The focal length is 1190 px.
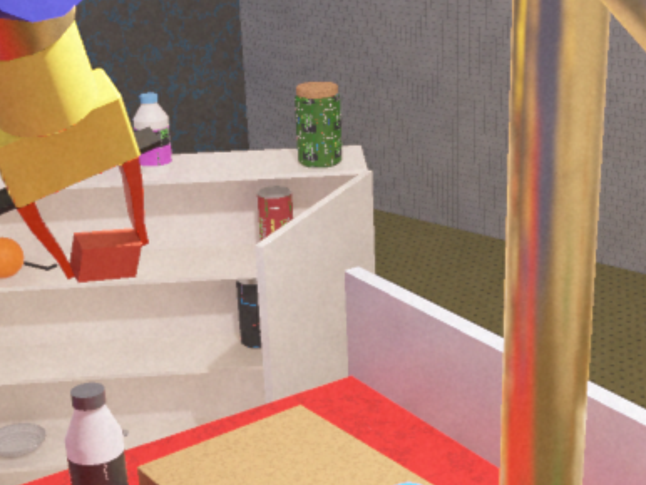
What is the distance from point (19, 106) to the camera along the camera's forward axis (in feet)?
2.56

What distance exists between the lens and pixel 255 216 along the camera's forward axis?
2.34 metres

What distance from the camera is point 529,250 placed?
2.327 ft

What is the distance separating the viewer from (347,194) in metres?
2.05

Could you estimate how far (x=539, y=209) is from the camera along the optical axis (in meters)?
0.70

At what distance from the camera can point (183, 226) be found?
2337 millimetres
